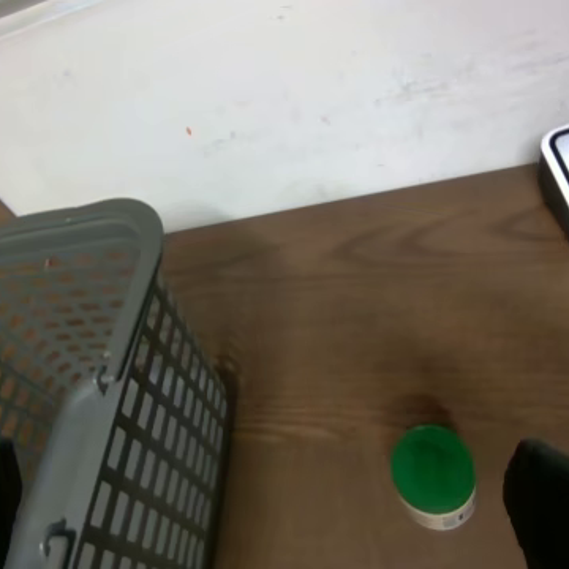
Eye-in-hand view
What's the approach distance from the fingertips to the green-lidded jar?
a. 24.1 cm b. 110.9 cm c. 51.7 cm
a

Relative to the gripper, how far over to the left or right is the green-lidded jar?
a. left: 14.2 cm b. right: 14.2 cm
b

